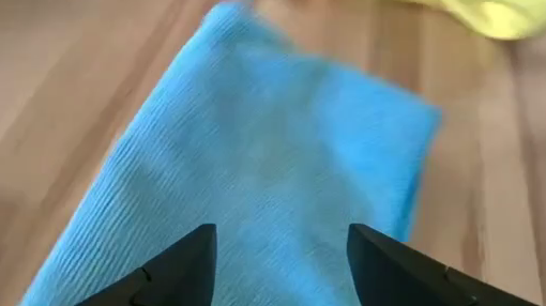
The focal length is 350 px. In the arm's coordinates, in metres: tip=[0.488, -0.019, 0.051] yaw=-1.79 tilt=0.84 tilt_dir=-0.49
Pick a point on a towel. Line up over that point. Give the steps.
Towel: pixel (271, 147)
Where the gripper would land: (241, 275)
Gap right in the image ≈ 0.015 m
Gap up in the image ≈ 0.071 m
Image right, in the arm's axes = (cos(yaw), sin(yaw)) = (cos(-1.79), sin(-1.79)) = (-0.217, -0.976)
Image up, in the arm's axes = (-sin(yaw), cos(yaw)) = (0.976, -0.217)
Move = gap right × image right + gap up × image up = 0.015 × (-0.217, -0.976) + 0.071 × (0.976, -0.217) = (0.066, -0.030) m
New position = tip + move = (0.488, -0.019) + (0.066, -0.030) = (0.554, -0.049) m
Length of the move = √(0.066² + (-0.030)²) = 0.072 m
Lined up before moving (within 0.02 m)? 0.072 ≥ 0.02, so no
